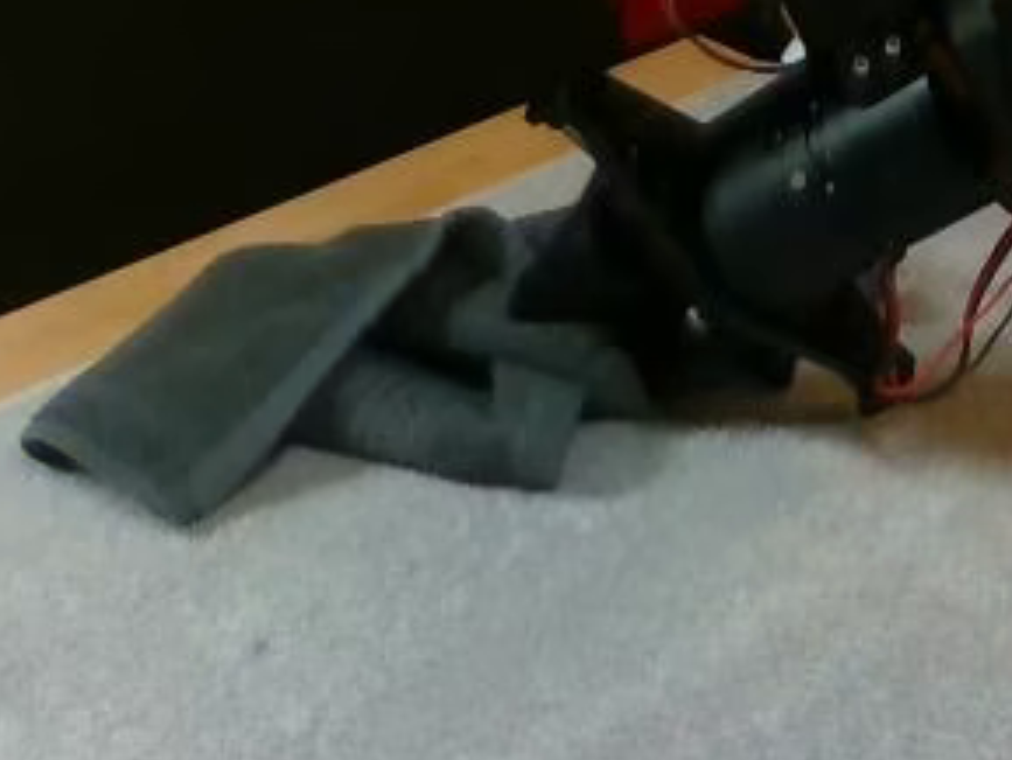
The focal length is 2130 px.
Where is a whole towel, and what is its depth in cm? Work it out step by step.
Pixel: (376, 341)
Endpoints: (60, 390), (611, 340)
Size in the image = sqrt((611 - 60)**2 + (390 - 340)**2) = 553 px
Physical size ~ 17.7 cm
Distance = focal length * physical size / size in the image = 2130 * 17.7 / 553 = 68.2 cm
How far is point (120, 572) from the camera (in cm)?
62.6
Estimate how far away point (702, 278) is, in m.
0.640
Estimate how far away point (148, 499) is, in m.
0.653
